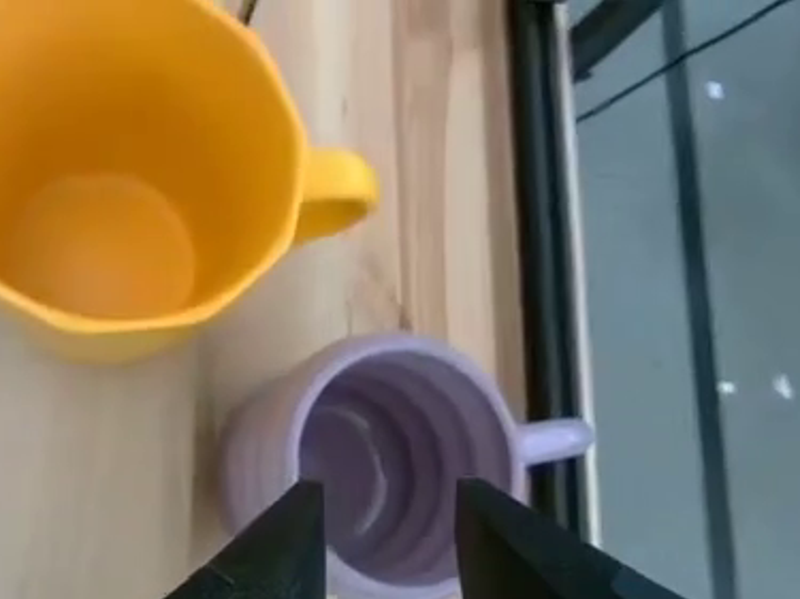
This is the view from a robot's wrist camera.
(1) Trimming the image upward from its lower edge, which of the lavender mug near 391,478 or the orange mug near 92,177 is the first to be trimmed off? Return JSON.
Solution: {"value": "the lavender mug"}
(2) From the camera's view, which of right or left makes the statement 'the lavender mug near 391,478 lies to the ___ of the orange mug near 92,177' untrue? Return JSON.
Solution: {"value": "left"}
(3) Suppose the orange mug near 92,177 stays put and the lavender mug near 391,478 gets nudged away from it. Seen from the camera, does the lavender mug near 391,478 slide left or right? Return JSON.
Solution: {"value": "right"}
